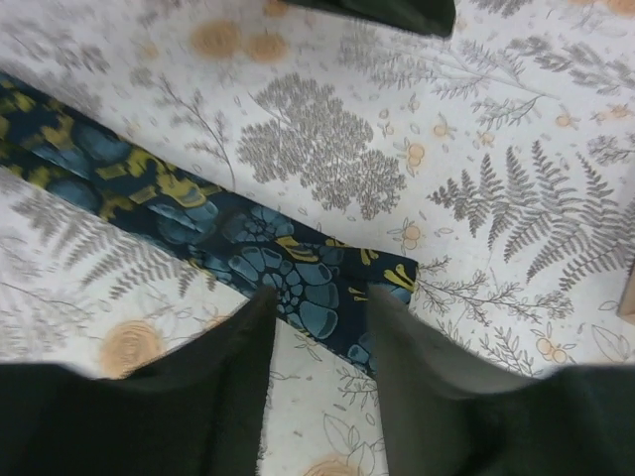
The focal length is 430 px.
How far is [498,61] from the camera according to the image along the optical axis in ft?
1.044

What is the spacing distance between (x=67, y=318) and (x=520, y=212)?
11.91 inches

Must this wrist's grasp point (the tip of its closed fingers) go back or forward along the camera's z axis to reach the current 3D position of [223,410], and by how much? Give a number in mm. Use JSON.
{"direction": "back", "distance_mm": 77}

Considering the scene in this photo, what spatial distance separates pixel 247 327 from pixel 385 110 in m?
0.246

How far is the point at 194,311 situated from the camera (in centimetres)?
27.2

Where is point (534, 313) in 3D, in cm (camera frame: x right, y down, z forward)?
(13.5, 4.7, 26.2)

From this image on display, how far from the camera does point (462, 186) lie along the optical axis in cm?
28.9

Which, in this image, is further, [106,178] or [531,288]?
[106,178]

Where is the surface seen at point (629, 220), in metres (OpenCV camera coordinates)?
(0.207, -0.012, 0.277)

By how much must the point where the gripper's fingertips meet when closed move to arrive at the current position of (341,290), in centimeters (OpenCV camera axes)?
(1.2, 1.1, 10.5)

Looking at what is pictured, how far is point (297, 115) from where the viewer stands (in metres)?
0.311

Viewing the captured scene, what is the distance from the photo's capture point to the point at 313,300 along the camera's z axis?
25.1cm

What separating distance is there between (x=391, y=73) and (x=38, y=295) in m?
0.288

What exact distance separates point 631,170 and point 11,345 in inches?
16.73

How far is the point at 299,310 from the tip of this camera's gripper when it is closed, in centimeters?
10.8

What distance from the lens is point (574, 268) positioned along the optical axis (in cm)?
27.0

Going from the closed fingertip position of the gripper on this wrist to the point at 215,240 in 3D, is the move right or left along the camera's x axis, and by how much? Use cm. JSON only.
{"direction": "left", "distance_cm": 6.5}

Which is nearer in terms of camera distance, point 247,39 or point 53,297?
point 53,297

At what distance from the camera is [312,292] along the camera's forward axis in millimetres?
252

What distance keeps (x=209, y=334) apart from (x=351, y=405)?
176mm

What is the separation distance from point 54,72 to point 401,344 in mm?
358

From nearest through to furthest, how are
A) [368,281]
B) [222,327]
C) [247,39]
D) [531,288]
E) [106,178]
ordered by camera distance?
[222,327] < [368,281] < [531,288] < [106,178] < [247,39]

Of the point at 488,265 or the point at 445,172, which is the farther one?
the point at 445,172

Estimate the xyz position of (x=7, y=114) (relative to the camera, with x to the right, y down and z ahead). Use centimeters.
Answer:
(-21.9, -8.7, 30.5)

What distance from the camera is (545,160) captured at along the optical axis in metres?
0.293

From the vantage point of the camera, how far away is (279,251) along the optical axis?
26.2 centimetres

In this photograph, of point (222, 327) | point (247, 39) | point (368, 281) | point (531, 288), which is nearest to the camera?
point (222, 327)
